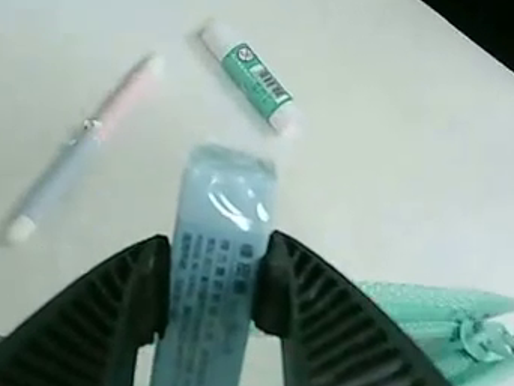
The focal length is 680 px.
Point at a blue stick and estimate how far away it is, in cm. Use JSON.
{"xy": [208, 332], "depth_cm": 13.9}
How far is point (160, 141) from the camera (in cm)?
39.7
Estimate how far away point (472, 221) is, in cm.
40.7
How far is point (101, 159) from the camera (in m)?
0.39
